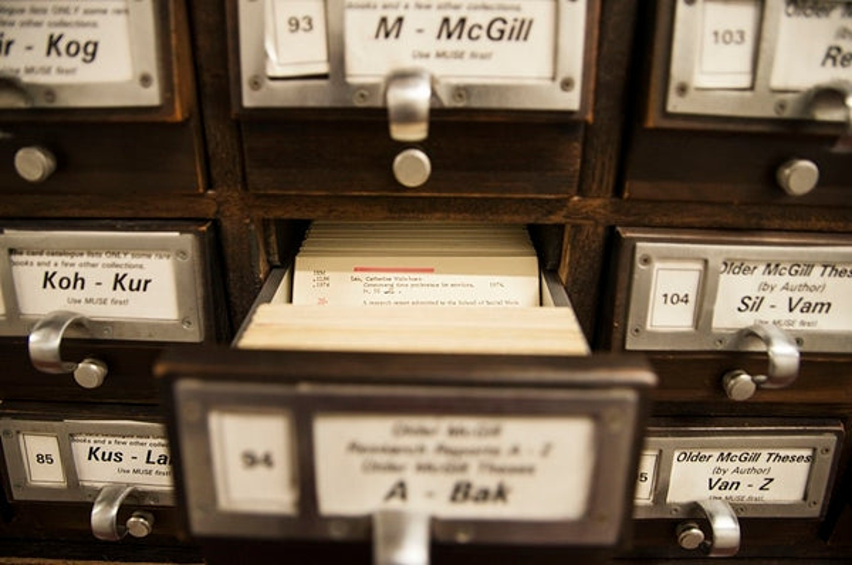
(1) Okay, and how long is the metal label holder at column 399, row 398?
(A) 2 in (B) 3 in (C) 5 in
Solution: (C)
(2) dist the metal label holder at column 399, row 398 to the white paper label at column 453, row 466?
(A) 1 in (B) 2 in
Solution: (A)
(3) Can u tell how long the white paper label at column 453, row 466 is
(A) 3 in (B) 15 in (C) 1 in (D) 7 in
Solution: (A)
